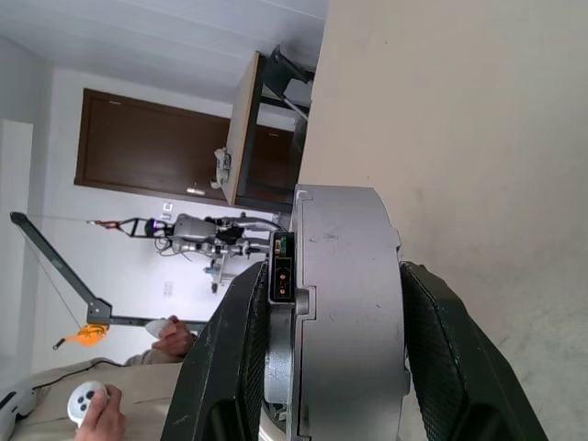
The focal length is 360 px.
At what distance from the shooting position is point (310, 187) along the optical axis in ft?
0.35

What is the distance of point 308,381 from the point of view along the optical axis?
2.98 inches

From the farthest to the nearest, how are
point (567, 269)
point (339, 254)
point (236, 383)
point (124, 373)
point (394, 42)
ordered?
point (124, 373) > point (394, 42) > point (567, 269) > point (339, 254) > point (236, 383)

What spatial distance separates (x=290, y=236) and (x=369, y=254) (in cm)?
2.5

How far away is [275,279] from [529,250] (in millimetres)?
155

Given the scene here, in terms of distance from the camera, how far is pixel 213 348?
0.07 m

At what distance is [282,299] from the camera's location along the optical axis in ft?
0.28

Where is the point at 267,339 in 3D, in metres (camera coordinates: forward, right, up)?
(0.088, -0.005, -0.029)

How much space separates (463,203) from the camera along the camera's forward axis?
23.2 cm

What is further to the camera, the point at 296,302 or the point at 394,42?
the point at 394,42

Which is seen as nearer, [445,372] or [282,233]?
[445,372]

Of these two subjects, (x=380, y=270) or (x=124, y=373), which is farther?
(x=124, y=373)

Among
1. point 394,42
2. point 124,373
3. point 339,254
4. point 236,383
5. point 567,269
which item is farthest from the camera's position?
point 124,373

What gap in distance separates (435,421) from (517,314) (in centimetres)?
14.2

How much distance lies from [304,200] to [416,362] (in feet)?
0.16

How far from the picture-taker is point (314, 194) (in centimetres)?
10.4

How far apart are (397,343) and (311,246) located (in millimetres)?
28

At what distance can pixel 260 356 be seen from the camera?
0.259ft

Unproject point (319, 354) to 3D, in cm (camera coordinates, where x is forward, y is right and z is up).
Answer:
(7.6, 0.6, -2.8)

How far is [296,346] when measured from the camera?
0.08 metres

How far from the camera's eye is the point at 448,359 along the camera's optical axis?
0.218ft

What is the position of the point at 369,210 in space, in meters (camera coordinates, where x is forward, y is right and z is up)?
(0.098, 0.022, 0.002)
